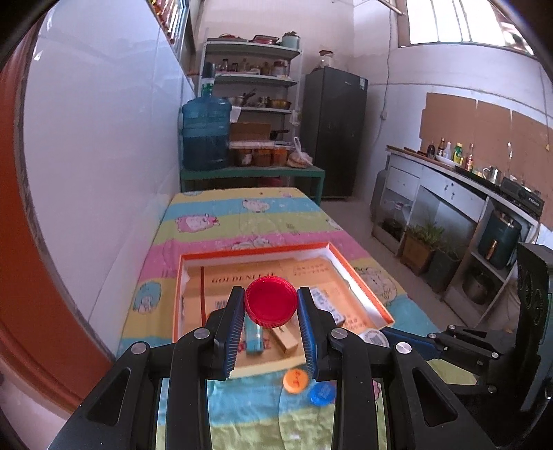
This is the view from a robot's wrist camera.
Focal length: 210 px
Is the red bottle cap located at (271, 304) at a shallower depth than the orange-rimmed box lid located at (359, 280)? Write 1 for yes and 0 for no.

1

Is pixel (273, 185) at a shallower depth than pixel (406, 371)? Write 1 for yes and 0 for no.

0

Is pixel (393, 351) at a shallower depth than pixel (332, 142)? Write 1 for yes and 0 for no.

1

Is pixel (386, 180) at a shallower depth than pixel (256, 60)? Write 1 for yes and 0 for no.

1

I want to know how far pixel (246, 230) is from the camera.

Roughly 53 centimeters.

